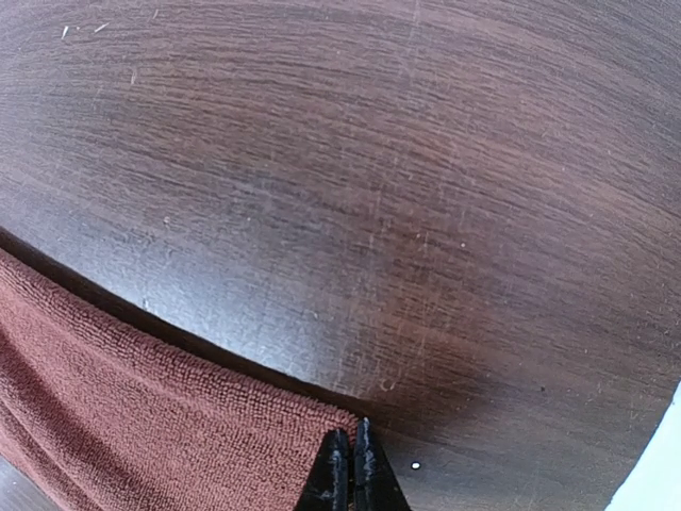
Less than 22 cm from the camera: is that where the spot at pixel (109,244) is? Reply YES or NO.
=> YES
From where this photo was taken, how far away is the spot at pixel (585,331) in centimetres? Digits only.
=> 8.2
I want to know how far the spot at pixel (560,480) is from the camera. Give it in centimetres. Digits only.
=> 8.7
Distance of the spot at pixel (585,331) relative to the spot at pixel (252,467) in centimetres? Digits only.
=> 10.6
